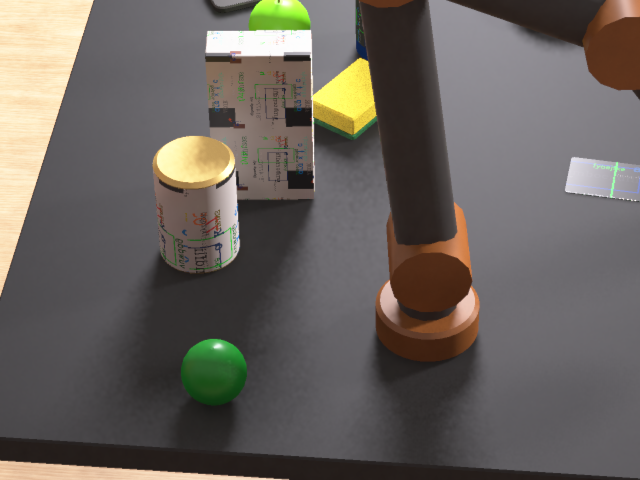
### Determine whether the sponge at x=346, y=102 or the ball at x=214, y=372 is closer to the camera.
The ball

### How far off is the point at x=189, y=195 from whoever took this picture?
6.2 ft

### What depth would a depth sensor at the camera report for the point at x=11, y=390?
6.0 ft

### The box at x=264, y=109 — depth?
6.4 ft

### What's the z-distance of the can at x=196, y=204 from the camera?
6.2 ft

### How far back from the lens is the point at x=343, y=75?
7.0 ft

